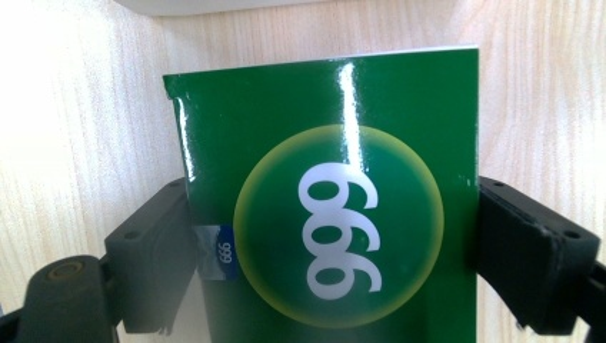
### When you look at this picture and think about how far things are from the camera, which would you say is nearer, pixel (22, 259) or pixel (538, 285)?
pixel (538, 285)

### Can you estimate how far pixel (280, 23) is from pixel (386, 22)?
1.9 inches

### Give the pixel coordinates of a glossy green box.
(322, 143)

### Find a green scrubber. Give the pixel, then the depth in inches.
I can't answer that: there isn't a green scrubber in the photo.

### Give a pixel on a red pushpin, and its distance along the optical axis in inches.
There isn't a red pushpin in this view.

